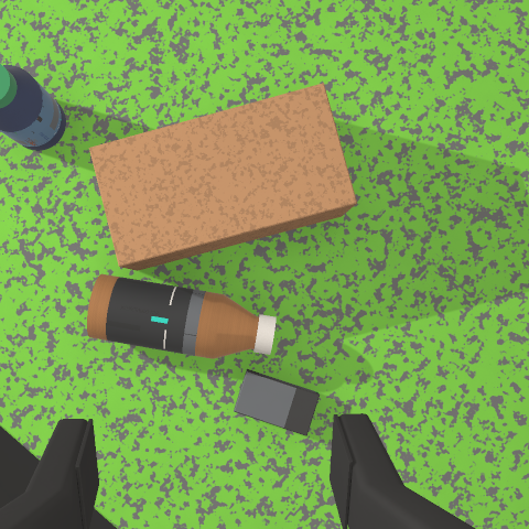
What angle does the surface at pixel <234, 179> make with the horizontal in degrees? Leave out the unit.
0
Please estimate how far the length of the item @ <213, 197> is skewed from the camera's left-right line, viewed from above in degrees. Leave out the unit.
15
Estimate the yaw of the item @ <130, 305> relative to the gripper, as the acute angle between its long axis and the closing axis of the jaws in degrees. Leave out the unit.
11
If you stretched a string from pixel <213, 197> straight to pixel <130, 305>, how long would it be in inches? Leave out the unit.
4
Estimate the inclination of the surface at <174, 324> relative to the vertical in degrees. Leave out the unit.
84
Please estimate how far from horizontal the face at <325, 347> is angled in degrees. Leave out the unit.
0
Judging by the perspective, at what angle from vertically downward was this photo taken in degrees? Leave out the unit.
3
